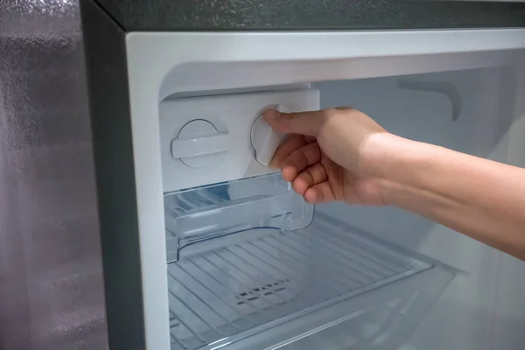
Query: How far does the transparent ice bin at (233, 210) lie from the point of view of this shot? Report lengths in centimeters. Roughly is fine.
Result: 89 cm
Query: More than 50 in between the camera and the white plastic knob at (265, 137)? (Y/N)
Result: N
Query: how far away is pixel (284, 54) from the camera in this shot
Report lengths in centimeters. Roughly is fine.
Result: 67 cm
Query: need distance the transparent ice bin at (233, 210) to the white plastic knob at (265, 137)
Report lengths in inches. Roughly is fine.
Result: 5 in
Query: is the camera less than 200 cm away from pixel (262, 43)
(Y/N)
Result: Y
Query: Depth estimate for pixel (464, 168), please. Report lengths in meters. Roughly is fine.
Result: 0.73 m
